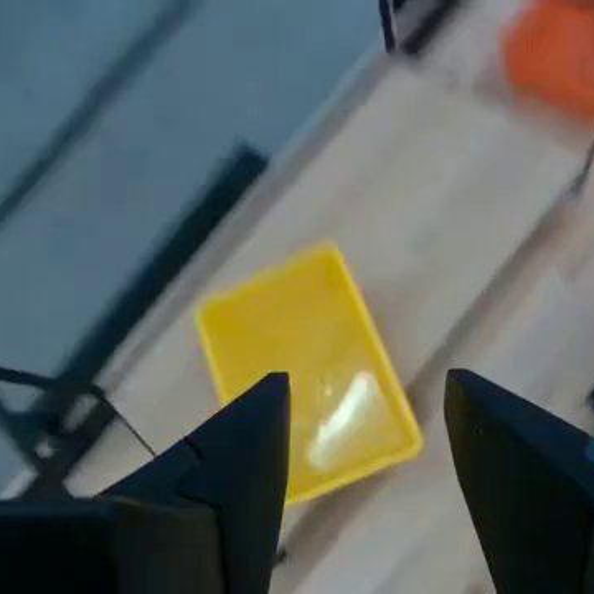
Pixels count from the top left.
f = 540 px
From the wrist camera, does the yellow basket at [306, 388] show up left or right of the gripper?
left

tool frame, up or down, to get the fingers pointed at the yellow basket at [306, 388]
down

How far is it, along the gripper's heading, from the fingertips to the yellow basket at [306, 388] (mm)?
around 242 millimetres

